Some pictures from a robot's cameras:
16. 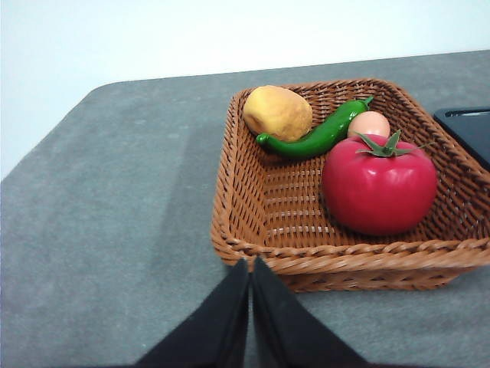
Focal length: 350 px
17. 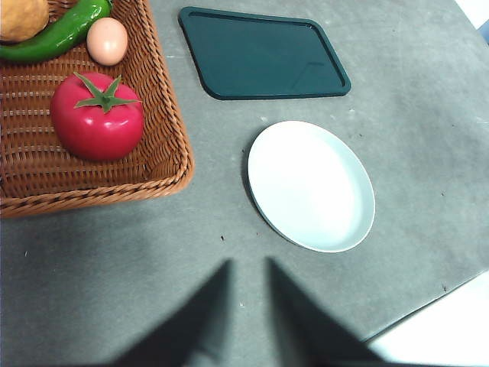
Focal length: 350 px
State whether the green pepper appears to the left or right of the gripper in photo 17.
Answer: Left
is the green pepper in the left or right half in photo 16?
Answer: Right
